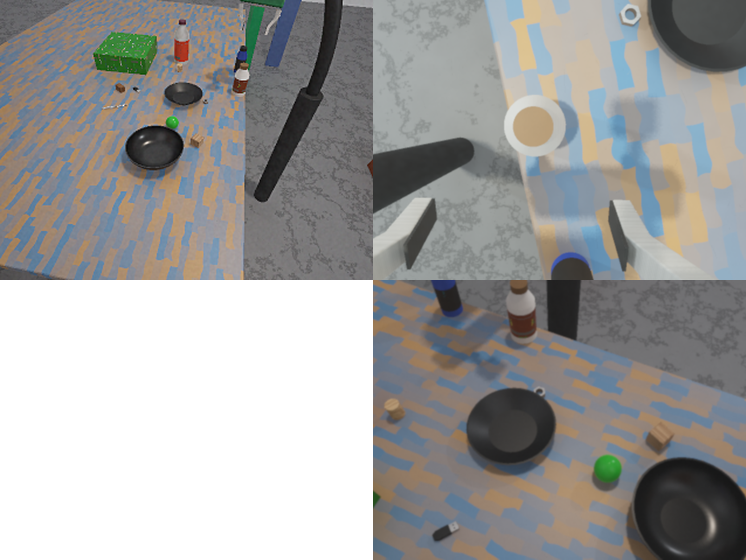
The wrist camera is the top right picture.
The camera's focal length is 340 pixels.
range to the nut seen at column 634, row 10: 36 cm
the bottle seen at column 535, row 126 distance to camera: 25 cm
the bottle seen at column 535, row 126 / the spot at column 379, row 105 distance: 102 cm
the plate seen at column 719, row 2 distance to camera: 37 cm
